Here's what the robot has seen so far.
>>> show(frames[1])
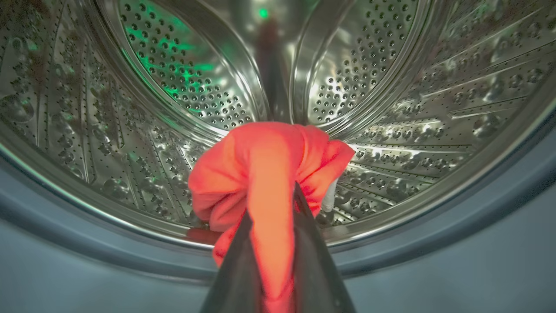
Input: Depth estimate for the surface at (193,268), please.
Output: About 6.7 inches.
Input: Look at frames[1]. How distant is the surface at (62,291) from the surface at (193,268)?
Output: About 3.2 inches.
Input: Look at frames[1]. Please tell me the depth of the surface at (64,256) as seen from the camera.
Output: About 5.0 inches.
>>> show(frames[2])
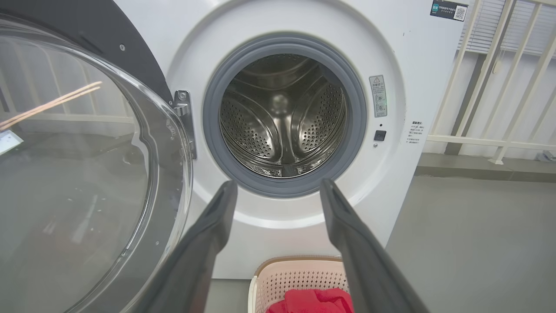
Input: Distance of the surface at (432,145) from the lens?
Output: About 55.8 inches.
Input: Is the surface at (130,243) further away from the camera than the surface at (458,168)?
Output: No.
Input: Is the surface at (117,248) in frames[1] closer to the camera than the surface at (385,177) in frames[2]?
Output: Yes.
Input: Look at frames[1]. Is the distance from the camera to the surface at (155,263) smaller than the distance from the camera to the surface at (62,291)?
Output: No.
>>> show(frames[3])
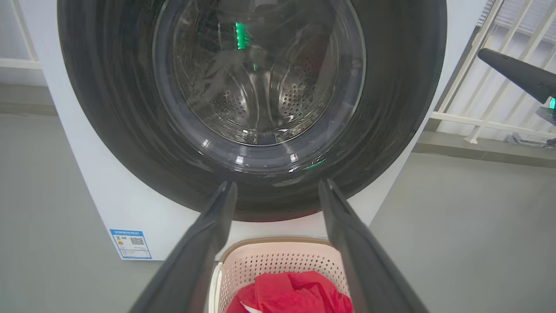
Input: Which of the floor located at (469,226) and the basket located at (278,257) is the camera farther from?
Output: The floor.
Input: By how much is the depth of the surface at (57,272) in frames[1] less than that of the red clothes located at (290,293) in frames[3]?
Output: 10.5 inches.
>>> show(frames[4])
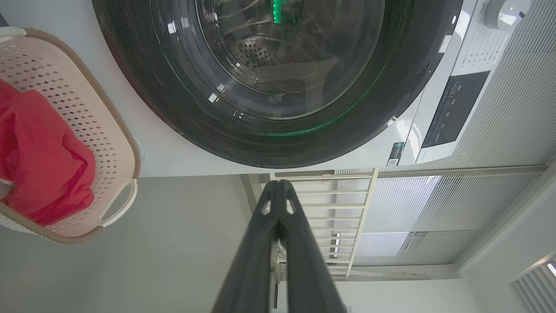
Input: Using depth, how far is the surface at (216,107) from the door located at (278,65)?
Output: About 5.1 inches.
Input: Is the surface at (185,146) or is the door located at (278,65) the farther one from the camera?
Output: The surface at (185,146).
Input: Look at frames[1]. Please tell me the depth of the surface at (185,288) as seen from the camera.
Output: About 6.2 inches.
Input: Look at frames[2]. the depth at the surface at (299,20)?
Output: About 13.5 inches.
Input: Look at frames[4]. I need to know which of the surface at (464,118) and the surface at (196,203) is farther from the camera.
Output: The surface at (196,203).
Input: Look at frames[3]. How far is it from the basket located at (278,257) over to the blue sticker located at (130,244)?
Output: About 12.8 inches.
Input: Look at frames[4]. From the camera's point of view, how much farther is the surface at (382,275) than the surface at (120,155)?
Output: About 84.7 inches.
